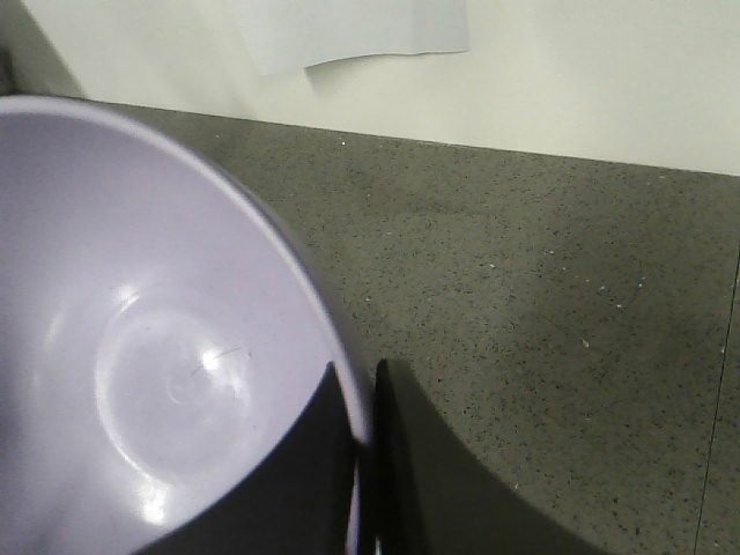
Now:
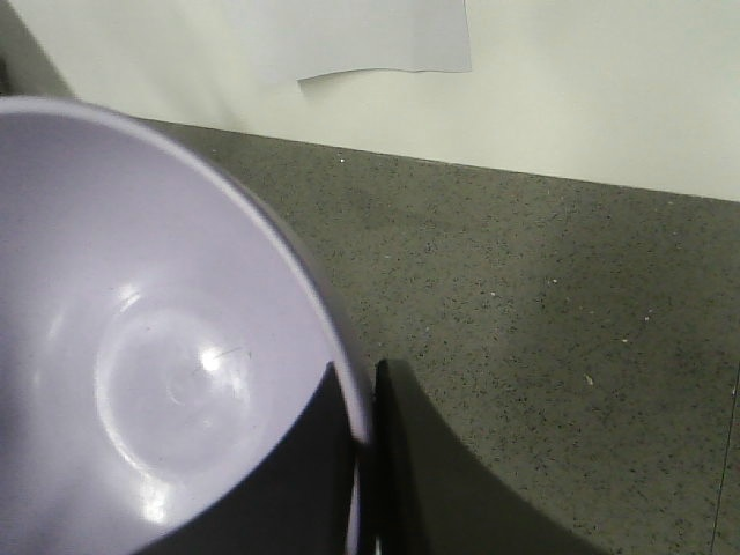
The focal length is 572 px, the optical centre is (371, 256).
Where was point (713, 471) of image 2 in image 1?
[705, 424]
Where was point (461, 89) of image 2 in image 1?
[460, 69]
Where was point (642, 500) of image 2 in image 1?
[636, 452]
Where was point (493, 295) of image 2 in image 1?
[492, 267]
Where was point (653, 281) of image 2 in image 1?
[646, 250]
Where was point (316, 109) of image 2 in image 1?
[318, 93]
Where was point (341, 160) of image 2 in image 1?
[343, 143]
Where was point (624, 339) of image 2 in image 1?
[619, 304]
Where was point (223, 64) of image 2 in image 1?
[228, 50]
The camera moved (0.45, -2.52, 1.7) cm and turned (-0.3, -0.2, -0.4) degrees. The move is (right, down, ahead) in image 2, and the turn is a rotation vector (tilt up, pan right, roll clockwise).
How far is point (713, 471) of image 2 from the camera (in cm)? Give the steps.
Same point in image 1: (705, 424)
Lens distortion: small
Corrected for the turn = (705, 424) rotated by (0.3, 0.2, 0.4) degrees = (706, 423)
Disparity in y = 423 - 471 = -48 px
Pixels from centre = 423 - 256 = 167 px
Depth = (focal length * move down - pixels from centre * move ahead) / disparity = (572 * (-2.52) - 167 * 1.7) / (-48) = (-1441.44 - 283.9) / (-48) = -1725.34 / (-48) = 35.9 cm
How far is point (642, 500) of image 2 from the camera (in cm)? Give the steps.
Same point in image 1: (636, 452)
Lens distortion: small
Corrected for the turn = (636, 452) rotated by (0.3, 0.2, 0.4) degrees = (637, 451)
Disparity in y = 451 - 500 = -49 px
Pixels from centre = 451 - 256 = 195 px
Depth = (focal length * move down - pixels from centre * move ahead) / disparity = (572 * (-2.52) - 195 * 1.7) / (-49) = (-1441.44 - 331.5) / (-49) = -1772.94 / (-49) = 36.2 cm
